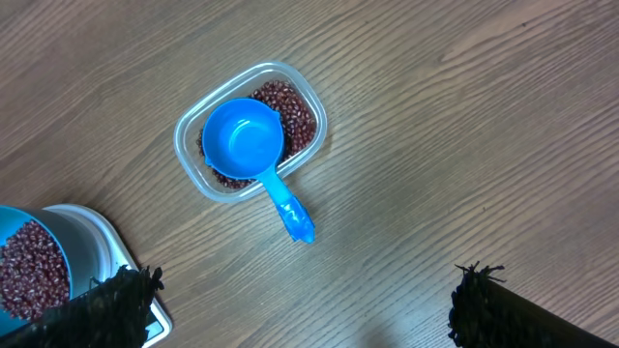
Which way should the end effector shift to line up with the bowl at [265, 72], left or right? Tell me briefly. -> Left, that's it.
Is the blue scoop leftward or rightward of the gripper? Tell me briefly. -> That's left.
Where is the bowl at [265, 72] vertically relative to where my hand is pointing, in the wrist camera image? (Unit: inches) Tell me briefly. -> 1.1 in up in the tool frame.
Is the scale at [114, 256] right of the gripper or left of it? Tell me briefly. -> Easy: left.
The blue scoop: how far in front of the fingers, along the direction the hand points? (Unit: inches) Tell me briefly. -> That'd be 11.4 in.
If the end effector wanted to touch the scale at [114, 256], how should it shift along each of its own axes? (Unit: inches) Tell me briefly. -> You'd move 9.7 in left, 7.5 in down and 9.5 in forward.
